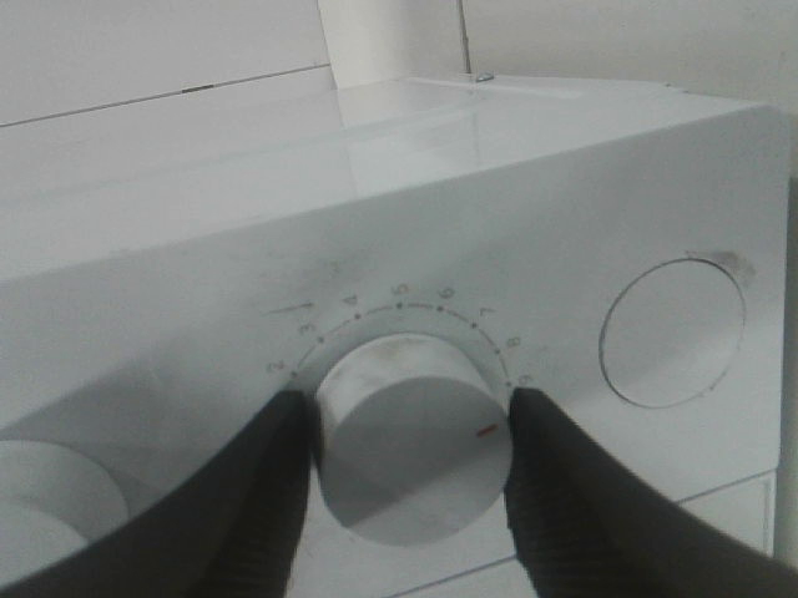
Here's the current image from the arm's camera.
> Alignment to the numbered dial, two components please: lateral and vertical. Use m.
0.002 m to the right; 0.007 m up
> Camera-to-numbered dial range in m?
approx. 0.109 m
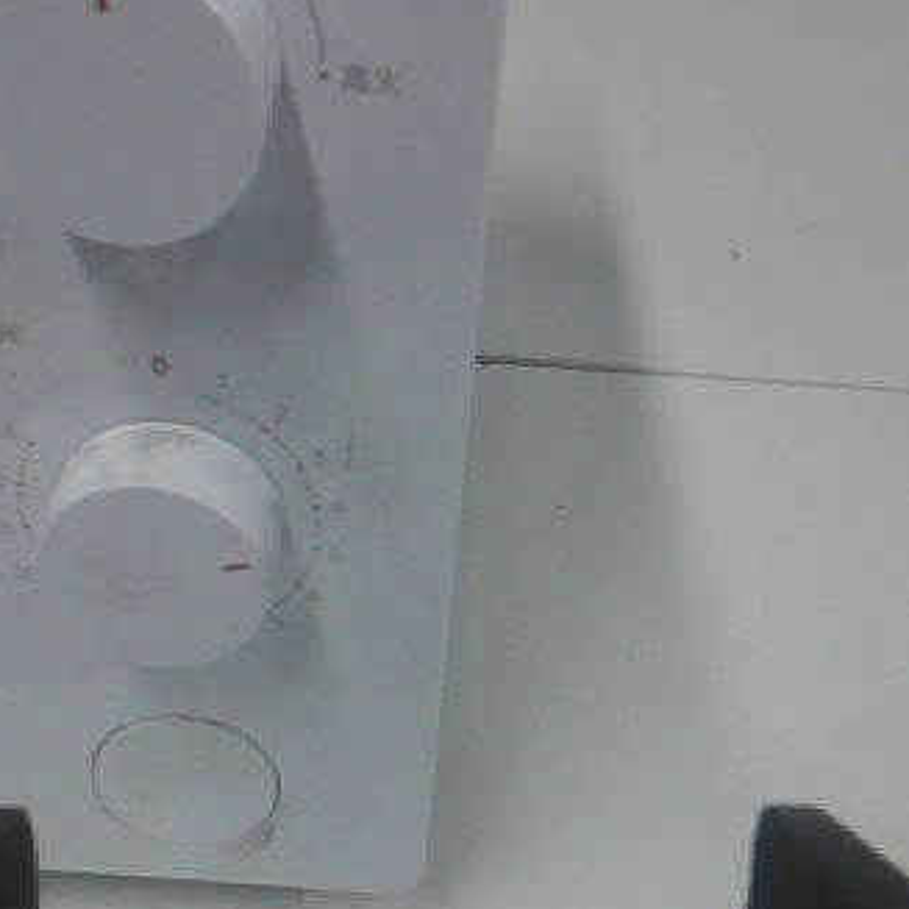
> Camera-to-button range in m?
approx. 0.260 m
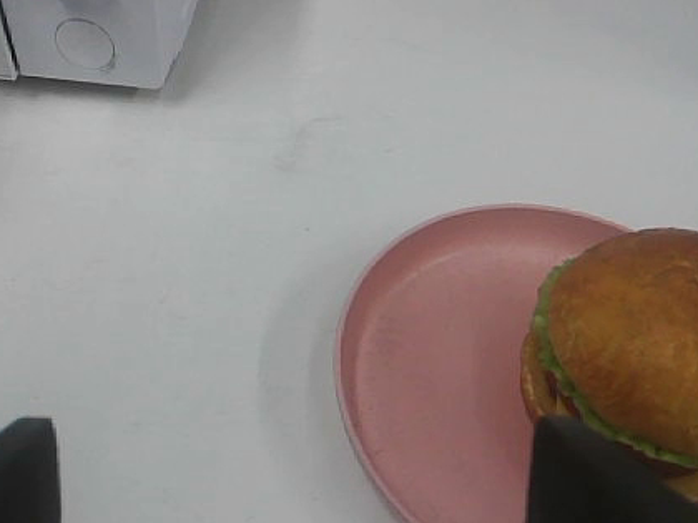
> Camera-to-burger range in m?
approx. 0.308 m
